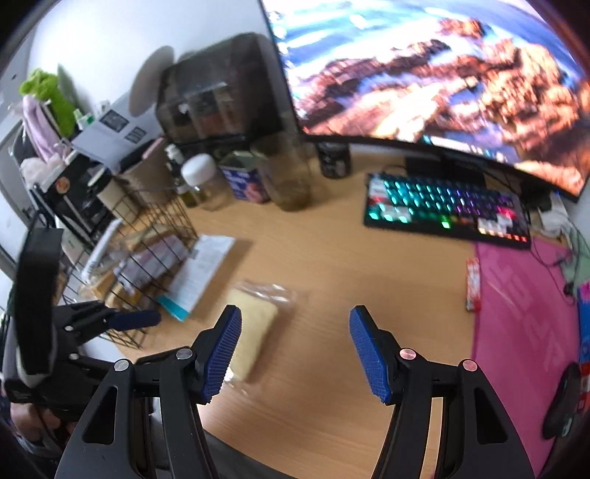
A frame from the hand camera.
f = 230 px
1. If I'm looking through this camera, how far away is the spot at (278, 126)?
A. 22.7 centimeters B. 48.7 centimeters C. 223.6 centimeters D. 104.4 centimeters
B.
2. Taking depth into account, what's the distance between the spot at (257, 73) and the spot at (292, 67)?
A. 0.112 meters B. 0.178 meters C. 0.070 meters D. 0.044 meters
B.
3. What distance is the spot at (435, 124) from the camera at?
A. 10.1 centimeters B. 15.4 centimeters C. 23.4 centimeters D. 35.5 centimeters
C.
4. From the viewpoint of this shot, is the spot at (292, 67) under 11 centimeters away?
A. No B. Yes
A.
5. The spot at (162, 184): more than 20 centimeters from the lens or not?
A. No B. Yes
B.
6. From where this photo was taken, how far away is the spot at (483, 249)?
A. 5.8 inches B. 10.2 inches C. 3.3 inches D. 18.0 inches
B.
